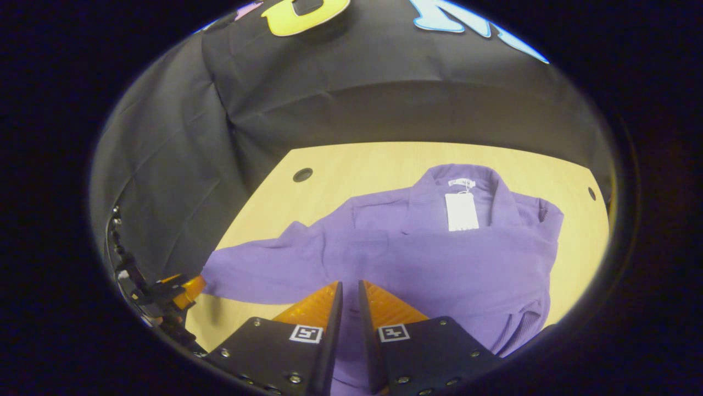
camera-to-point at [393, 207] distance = 11 inches
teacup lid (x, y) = no teacup lid in view
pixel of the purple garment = [417, 253]
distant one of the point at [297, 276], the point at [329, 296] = the point at [297, 276]
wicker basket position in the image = not in the image
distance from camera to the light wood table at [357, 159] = 17 inches
